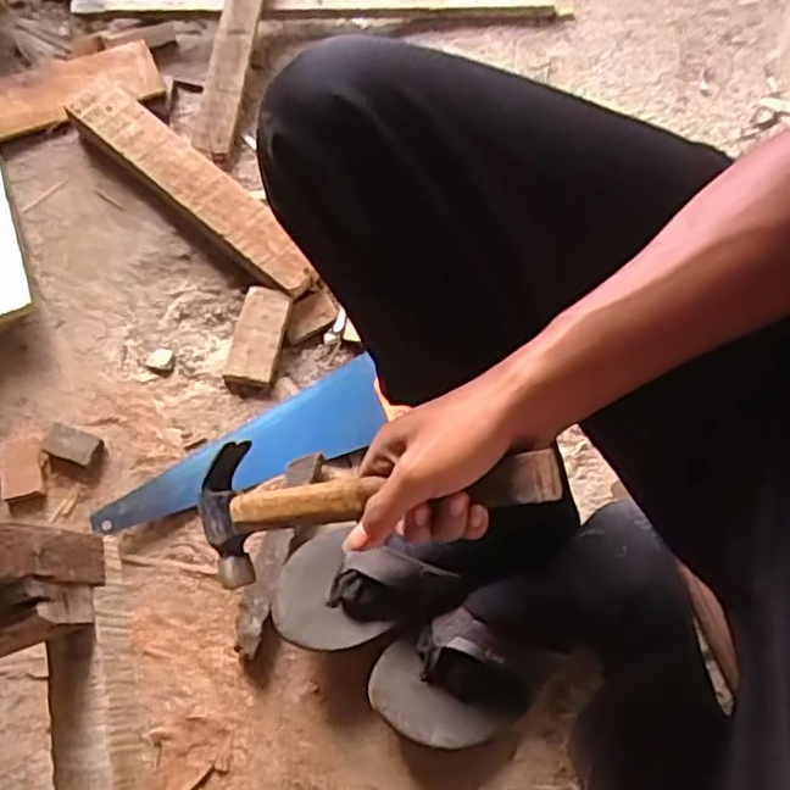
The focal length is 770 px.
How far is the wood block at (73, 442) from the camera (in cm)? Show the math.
Edge pixels: (44, 435), (99, 453)
Real span across the line of sight ≈ 5.9 cm
Span in the image = sqrt((99 - 44)^2 + (453 - 435)^2) = 58 px
Depth = focal length * real span / span in the image = 770 * 5.9 / 58 = 78.3 cm
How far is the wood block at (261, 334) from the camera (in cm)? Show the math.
Edge pixels: (269, 288), (242, 396)
Real span across the line of sight ≈ 12.0 cm
Span in the image = sqrt((269 - 242)^2 + (396 - 288)^2) = 111 px
Depth = focal length * real span / span in the image = 770 * 12.0 / 111 = 83.2 cm
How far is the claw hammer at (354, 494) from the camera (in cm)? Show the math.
Edge pixels: (207, 542), (553, 448)
Real span across the line of sight ≈ 21.9 cm
Span in the image = sqrt((553 - 207)^2 + (542 - 448)^2) = 359 px
Depth = focal length * real span / span in the image = 770 * 21.9 / 359 = 47.0 cm
